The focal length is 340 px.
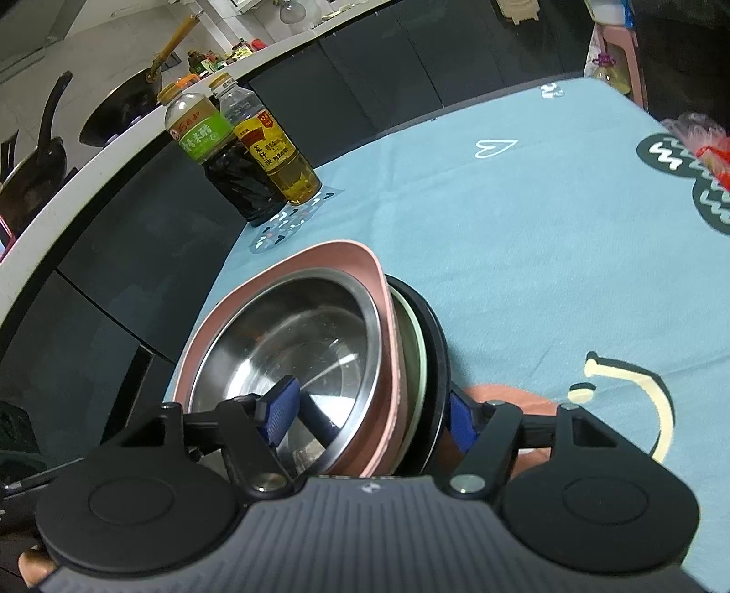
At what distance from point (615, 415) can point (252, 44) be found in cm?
211.0

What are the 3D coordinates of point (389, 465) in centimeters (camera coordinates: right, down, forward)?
(0.7, 5.4, 10.3)

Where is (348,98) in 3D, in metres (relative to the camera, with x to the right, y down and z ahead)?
(-0.093, -0.982, 1.423)

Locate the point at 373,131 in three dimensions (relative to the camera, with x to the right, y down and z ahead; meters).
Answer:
(0.031, -0.908, 1.642)

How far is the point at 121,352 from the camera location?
0.400 m

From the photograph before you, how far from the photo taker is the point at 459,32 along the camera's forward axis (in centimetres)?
114.7

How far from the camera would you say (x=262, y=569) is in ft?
0.116

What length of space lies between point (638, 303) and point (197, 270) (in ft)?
2.061

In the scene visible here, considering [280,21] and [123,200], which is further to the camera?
[280,21]

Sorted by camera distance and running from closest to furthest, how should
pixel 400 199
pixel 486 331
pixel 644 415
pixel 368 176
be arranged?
pixel 644 415 → pixel 486 331 → pixel 400 199 → pixel 368 176

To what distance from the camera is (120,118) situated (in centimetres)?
64.5

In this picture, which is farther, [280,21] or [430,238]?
[280,21]

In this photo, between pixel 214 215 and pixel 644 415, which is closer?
pixel 644 415

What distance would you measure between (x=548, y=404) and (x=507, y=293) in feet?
0.262

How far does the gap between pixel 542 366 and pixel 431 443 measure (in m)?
0.090

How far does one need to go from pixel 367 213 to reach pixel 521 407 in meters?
0.254

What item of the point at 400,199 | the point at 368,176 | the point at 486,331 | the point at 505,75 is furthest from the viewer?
the point at 505,75

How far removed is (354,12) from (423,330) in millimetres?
1673

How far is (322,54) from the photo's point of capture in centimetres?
128.0

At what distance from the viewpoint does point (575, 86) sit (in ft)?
1.042

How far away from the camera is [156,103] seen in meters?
0.739

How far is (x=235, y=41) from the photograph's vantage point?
52.89 inches

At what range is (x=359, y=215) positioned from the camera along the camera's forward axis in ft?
1.165
